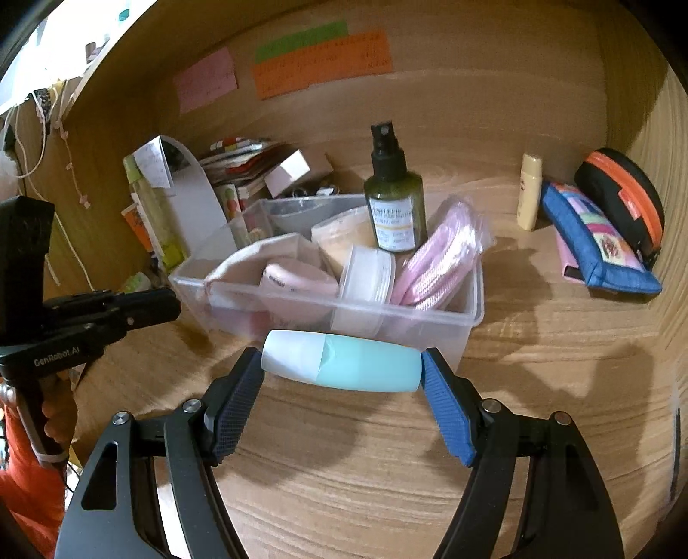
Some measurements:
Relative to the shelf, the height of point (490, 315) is 0.0 centimeters.
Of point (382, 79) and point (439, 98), point (439, 98) is lower.
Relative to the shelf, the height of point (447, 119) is 13.8 centimeters.
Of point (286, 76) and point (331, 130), point (286, 76) is higher.
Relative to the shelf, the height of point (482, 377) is 0.0 centimeters.
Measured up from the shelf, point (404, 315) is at 7.2 centimeters.
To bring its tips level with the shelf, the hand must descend 6.7 centimeters.
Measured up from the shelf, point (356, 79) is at 20.7 centimeters.
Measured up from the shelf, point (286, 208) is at 6.3 centimeters.
